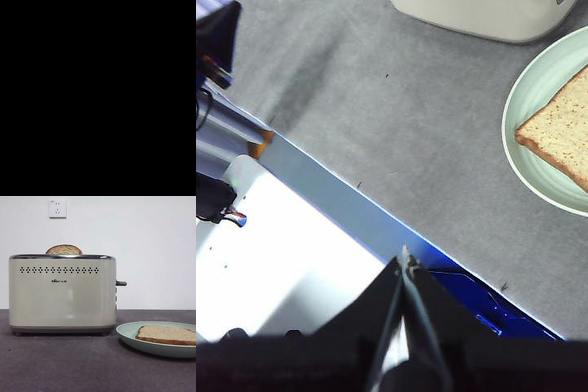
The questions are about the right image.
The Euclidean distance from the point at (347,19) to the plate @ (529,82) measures 33 cm.
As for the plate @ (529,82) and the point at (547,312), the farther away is the plate @ (529,82).
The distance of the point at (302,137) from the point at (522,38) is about 32 cm.
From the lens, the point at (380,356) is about 8 cm away.
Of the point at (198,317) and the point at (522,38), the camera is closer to the point at (522,38).
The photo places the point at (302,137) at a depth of 55 cm.
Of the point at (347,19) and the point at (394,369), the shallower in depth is the point at (394,369).
